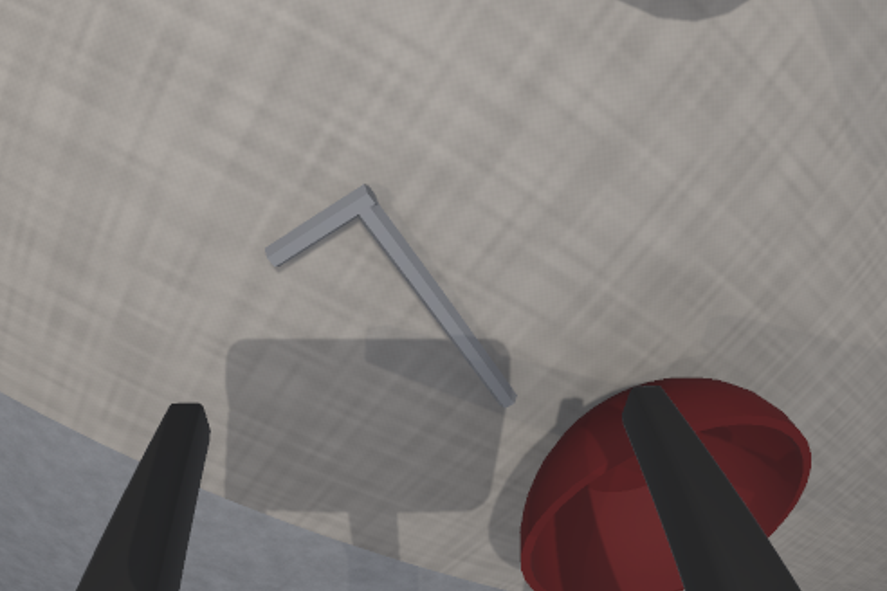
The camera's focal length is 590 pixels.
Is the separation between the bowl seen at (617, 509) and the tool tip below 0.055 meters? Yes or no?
No
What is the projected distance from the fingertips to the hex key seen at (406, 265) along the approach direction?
3.7 centimeters
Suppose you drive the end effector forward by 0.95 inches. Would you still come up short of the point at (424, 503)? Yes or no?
Yes
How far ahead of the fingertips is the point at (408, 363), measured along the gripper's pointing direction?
4.1 centimeters
